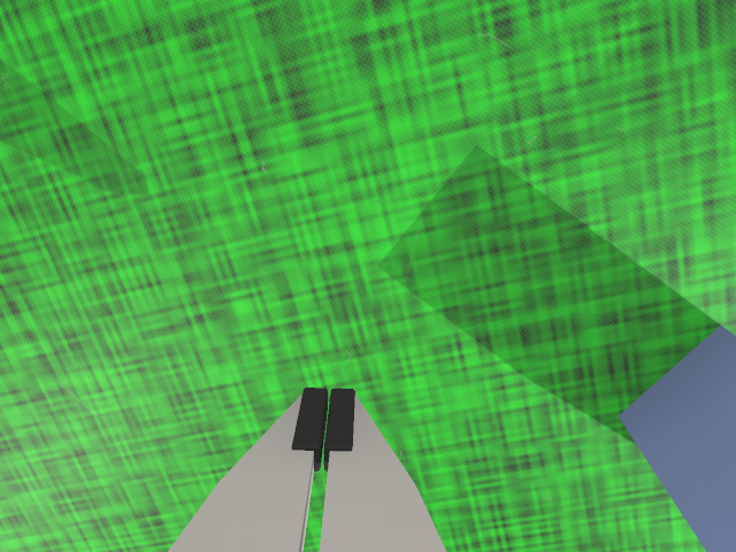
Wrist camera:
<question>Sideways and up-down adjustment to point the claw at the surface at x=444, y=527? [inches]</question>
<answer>Correction is 1.9 inches right and 4.3 inches down.</answer>
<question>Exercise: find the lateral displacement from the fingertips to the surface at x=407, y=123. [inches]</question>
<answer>My estimate is 1.0 inches right.</answer>
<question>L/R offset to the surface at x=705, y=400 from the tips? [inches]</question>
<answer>Best guess: 5.3 inches right.</answer>
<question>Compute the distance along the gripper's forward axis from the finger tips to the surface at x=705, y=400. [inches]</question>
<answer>The surface at x=705, y=400: 1.2 inches.</answer>
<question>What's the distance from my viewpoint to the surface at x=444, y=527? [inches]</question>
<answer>I'd estimate 9.8 inches.</answer>
